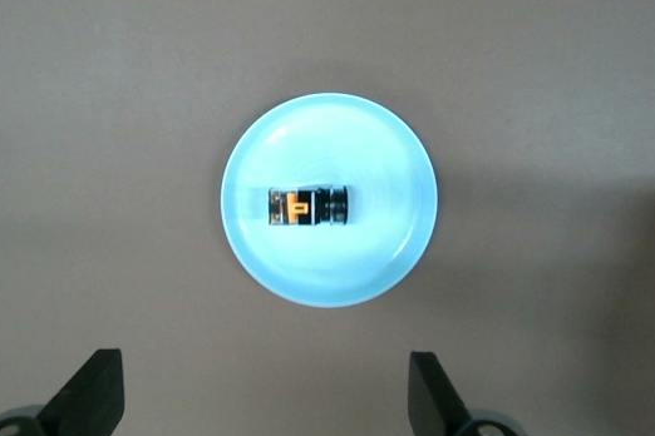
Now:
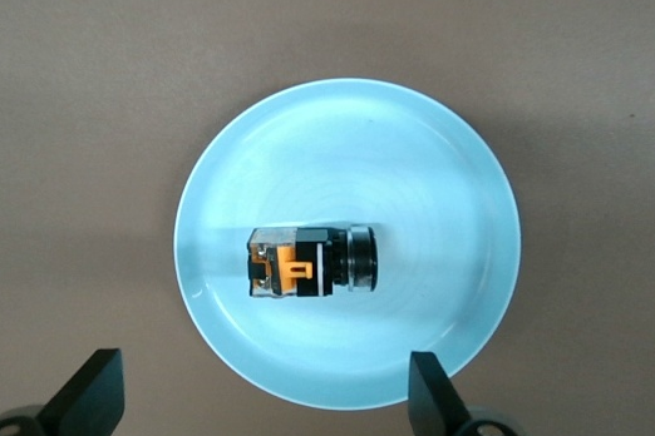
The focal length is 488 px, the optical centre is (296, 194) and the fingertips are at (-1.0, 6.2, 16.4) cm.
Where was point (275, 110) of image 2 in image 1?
[287, 112]
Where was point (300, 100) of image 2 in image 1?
[303, 106]
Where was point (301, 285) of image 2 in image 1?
[301, 217]
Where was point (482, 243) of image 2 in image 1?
[415, 199]
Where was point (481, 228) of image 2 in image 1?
[414, 188]
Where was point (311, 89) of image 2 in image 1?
[310, 99]
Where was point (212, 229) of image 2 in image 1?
[245, 188]
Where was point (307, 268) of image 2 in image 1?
[304, 207]
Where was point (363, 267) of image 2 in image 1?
[339, 209]
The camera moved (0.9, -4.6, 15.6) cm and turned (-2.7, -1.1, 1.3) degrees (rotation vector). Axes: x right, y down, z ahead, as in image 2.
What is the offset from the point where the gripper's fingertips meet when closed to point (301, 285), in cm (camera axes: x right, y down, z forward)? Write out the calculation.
Match in image 1: (301, 217)
Lens distortion: small
With the camera's turn undone = (301, 217) rotated by (2.7, 1.1, -1.3) degrees = (311, 194)
Disparity in y = 194 - 285 = -91 px
Pixels from centre = 194 - 194 = 0 px
Depth = (focal length * move down - pixels from centre * move ahead) / disparity = (488 * (-4.6) - 0 * 15.6) / (-91) = (-2244.8 - 0) / (-91) = -2244.8 / (-91) = 24.7 cm
Right of the camera = (x - centre x) * depth / focal length = (301 - 296) * 24.7 / 488 = 0.3 cm
Down from the camera = (y - centre y) * depth / focal length = (285 - 194) * 24.7 / 488 = 4.6 cm
From the fingertips = (right, down, depth) - fingertips = (0.3, 4.6, 24.7) - (-1.0, 6.2, 16.4) = (1.3, -1.6, 8.3) cm
If I closed now, would that point be between the fingertips? no
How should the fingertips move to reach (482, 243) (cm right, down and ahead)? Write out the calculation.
Match in image 1: (415, 199)
Lens distortion: small
With the camera's turn undone = (415, 199) rotated by (2.7, 1.1, -1.3) degrees = (425, 173)
Disparity in y = 173 - 243 = -70 px
Pixels from centre = 173 - 194 = -21 px
Depth = (focal length * move down - pixels from centre * move ahead) / disparity = (488 * (-4.6) - (-21) * 15.6) / (-70) = (-2244.8 - (-327.6)) / (-70) = -1917.2 / (-70) = 27.4 cm
Right of the camera = (x - centre x) * depth / focal length = (482 - 296) * 27.4 / 488 = 10.4 cm
Down from the camera = (y - centre y) * depth / focal length = (243 - 194) * 27.4 / 488 = 2.8 cm
From the fingertips = (right, down, depth) - fingertips = (10.4, 2.8, 27.4) - (-1.0, 6.2, 16.4) = (11.4, -3.4, 11.0) cm
If I closed now, would that point be between the fingertips? no
